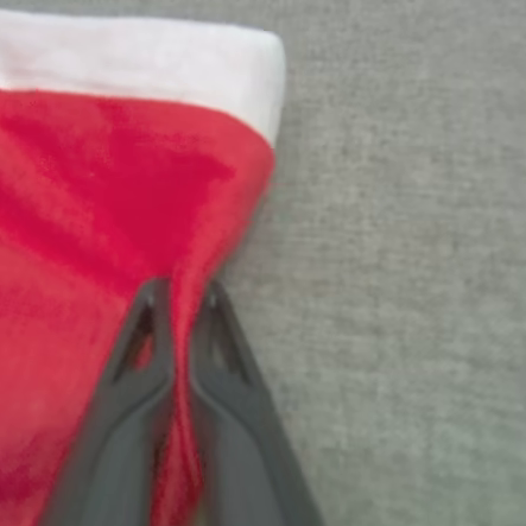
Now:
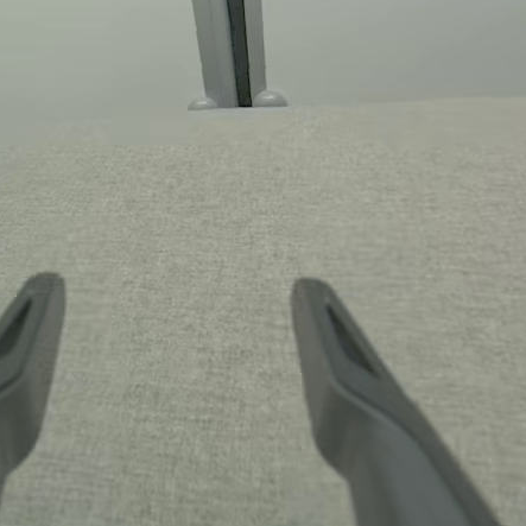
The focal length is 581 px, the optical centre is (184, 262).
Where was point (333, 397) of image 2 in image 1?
on the gripper
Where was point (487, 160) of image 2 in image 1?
out of view
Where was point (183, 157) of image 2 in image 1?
out of view
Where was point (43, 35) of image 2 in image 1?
out of view
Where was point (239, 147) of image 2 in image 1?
out of view
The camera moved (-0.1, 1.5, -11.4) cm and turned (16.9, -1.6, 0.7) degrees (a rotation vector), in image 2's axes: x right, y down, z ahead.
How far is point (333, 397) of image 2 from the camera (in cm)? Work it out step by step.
Same point in image 1: it moves with the camera, so can't triangulate
Depth by eye ≈ 8.3 cm
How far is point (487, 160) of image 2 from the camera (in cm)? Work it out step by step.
Same point in image 1: out of view, so can't triangulate
Depth by eye ≈ 27.1 cm
